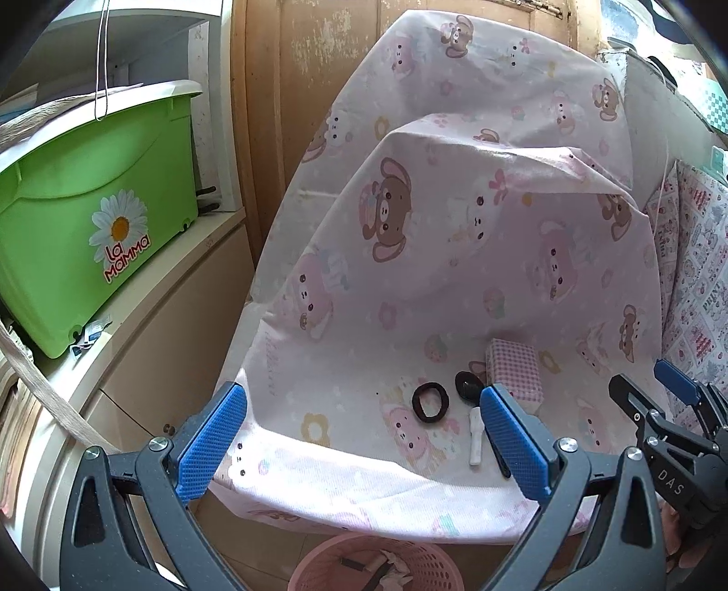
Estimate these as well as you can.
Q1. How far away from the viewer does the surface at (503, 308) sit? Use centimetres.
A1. 27.0 centimetres

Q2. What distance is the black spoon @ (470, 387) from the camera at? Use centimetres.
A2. 24.9 centimetres

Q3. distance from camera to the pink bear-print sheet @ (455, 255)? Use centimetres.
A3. 24.2 centimetres

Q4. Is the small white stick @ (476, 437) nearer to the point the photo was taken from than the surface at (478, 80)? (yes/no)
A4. yes

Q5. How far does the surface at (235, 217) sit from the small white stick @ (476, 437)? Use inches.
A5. 21.1 inches

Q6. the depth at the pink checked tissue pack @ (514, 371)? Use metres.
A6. 0.233 metres

